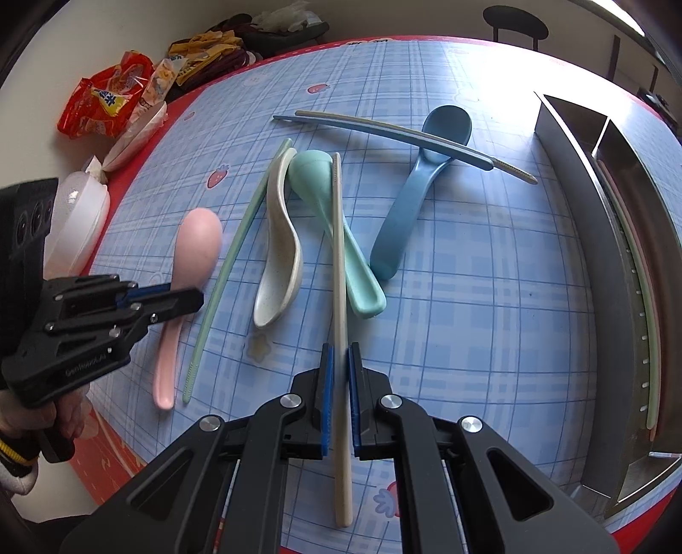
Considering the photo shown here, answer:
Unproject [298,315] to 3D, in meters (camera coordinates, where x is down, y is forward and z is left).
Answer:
(0.018, 0.148, 0.023)

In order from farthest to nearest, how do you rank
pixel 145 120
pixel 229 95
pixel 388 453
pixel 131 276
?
pixel 145 120 > pixel 229 95 > pixel 131 276 > pixel 388 453

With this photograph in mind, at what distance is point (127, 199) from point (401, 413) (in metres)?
0.44

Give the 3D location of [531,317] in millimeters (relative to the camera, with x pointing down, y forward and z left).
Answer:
(18, 112, -103)

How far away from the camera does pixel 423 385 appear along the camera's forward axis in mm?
117

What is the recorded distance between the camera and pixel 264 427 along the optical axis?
0.206ft

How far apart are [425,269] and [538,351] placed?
79 mm

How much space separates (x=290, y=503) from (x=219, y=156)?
31.2cm

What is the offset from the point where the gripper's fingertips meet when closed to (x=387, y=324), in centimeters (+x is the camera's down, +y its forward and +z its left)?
(-1.5, 0.4, -2.4)

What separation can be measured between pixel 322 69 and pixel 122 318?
1.224ft

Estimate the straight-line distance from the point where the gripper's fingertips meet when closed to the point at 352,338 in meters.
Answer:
0.01

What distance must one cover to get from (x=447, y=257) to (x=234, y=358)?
13.9cm

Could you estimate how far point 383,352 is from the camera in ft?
0.42

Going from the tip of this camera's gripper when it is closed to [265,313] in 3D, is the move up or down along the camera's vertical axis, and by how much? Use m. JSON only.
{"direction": "up", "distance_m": 0.021}

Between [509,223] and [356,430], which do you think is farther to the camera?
[509,223]

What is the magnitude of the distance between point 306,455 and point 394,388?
0.07 m

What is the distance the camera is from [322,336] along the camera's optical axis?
139 mm

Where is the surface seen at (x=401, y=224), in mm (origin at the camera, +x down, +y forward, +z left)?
(-31, 133, -33)

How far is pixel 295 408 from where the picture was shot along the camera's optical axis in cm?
7.3

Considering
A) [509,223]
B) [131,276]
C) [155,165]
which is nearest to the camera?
[509,223]

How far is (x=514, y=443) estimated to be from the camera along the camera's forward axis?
0.298ft

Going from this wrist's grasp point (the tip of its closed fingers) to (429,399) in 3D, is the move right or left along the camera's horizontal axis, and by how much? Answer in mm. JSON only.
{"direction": "right", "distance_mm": 43}

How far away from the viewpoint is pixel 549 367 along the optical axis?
0.326 ft

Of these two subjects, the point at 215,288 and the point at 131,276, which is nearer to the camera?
the point at 215,288

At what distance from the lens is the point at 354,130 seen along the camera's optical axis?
0.19 m

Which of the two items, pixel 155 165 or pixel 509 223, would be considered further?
pixel 155 165

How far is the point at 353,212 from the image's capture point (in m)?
0.17
